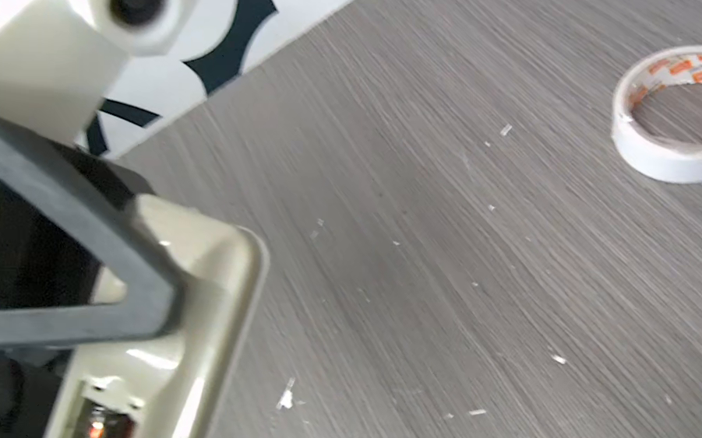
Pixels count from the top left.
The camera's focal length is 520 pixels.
Question: Point column 402, row 359 or point column 96, row 408: which one is farther away from the camera?
Answer: point column 402, row 359

Question: Tell me how far into the scene point column 266, row 12 sits, measured from the camera. In centimetres, please. Just the number.
Answer: 61.4

Question: Pick the nearer of point column 648, row 32 and point column 183, row 285.
Answer: point column 183, row 285

Question: Point column 190, row 407 is it farther from camera than point column 386, row 108? Return a boolean.
Answer: False

